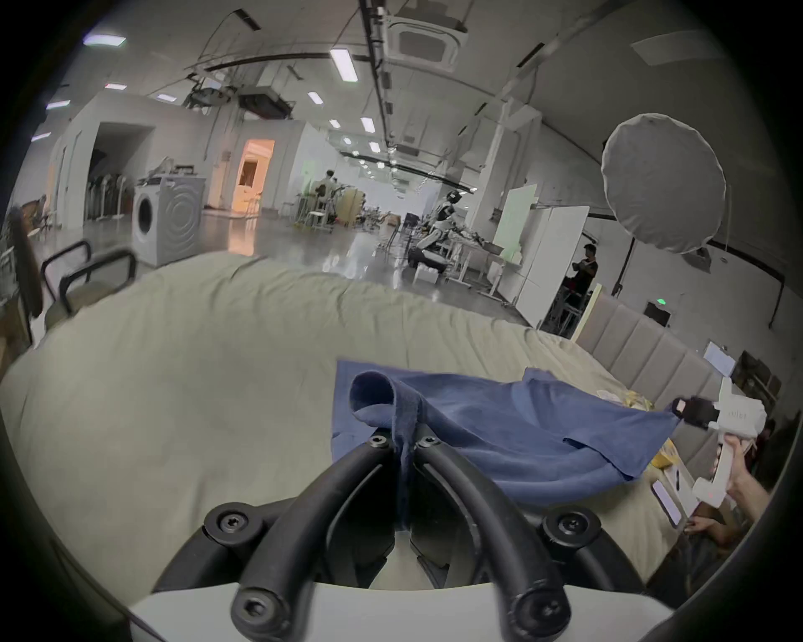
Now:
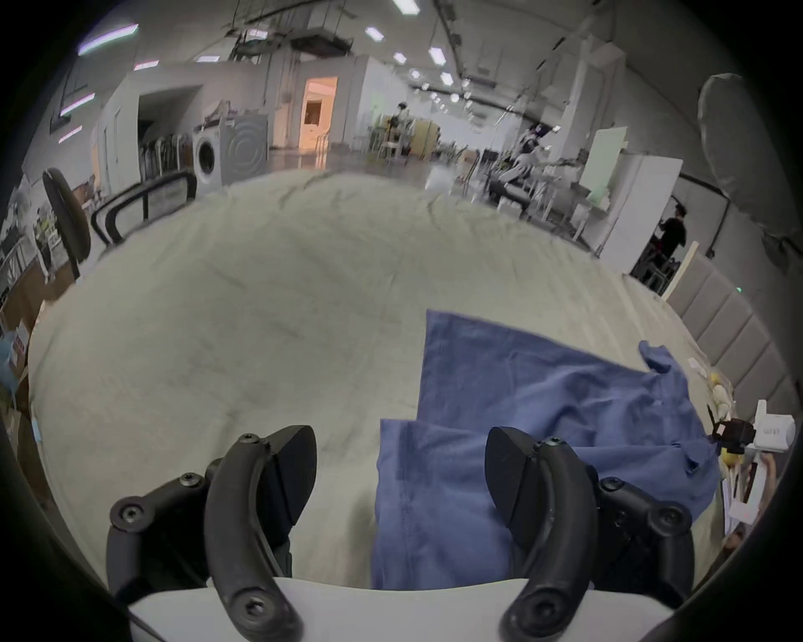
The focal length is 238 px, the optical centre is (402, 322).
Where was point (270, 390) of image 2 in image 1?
[224, 468]
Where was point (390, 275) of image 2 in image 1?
[300, 377]
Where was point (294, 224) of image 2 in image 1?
[224, 326]
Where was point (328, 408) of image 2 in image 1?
[264, 479]
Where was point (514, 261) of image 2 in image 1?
[406, 348]
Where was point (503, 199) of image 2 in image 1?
[421, 266]
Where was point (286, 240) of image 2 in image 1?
[219, 343]
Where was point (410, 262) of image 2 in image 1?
[316, 363]
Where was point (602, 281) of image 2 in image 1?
[497, 344]
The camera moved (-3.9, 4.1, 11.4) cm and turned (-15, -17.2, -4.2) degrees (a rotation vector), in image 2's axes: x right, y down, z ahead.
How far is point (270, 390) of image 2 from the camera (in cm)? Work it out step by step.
In image 1: (224, 468)
Lens distortion: too large to triangulate
Depth ≈ 17.0 cm
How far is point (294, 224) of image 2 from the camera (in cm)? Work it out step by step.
In image 1: (224, 326)
Lens distortion: too large to triangulate
Depth ≈ 38.1 cm
